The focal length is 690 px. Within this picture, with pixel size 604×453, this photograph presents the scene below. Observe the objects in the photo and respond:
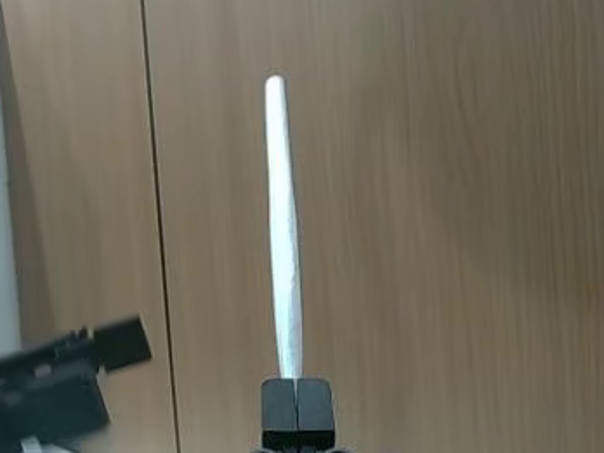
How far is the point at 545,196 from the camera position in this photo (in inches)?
13.98

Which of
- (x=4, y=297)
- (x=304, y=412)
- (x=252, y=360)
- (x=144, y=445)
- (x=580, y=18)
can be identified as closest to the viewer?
(x=304, y=412)

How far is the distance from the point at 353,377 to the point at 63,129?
1.430 ft

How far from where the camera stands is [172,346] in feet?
2.01

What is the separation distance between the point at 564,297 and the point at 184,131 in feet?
1.10

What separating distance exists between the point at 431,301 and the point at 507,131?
0.11 m

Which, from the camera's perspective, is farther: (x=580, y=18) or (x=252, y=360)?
(x=252, y=360)

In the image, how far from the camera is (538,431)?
0.37 metres

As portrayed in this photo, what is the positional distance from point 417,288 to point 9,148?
0.60m

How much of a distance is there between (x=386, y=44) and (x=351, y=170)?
0.08 metres

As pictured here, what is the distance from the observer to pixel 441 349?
1.339ft

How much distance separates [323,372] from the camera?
0.48 metres

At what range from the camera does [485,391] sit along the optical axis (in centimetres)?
38.9

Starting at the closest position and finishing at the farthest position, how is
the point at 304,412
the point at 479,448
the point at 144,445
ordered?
the point at 304,412, the point at 479,448, the point at 144,445

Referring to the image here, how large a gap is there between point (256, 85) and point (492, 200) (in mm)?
204

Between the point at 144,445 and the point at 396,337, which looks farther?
the point at 144,445

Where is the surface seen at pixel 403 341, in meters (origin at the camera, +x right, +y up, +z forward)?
(0.062, -0.071, 0.427)

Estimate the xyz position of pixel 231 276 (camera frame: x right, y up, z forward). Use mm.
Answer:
(-56, -40, 540)

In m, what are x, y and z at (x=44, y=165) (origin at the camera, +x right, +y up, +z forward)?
(-0.292, 0.069, 0.757)

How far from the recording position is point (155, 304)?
0.62 metres

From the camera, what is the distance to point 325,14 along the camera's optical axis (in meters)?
0.45

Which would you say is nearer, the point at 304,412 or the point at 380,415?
the point at 304,412

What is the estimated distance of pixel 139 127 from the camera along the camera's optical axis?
0.61 m
